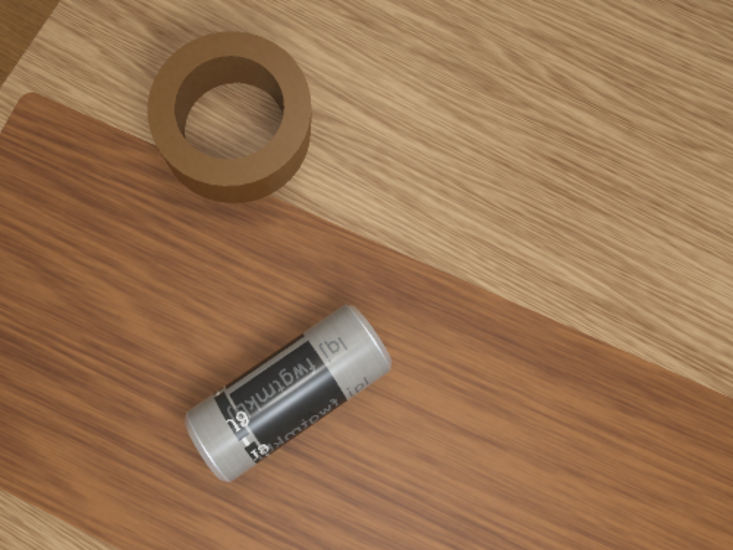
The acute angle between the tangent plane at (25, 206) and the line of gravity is 90 deg.
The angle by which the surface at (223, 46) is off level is 0 deg.
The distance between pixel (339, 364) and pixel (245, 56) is 222 millimeters.
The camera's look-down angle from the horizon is 80 deg.
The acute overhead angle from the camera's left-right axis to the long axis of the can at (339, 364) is 35 deg.
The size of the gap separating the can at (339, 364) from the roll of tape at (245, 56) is 99 millimeters.
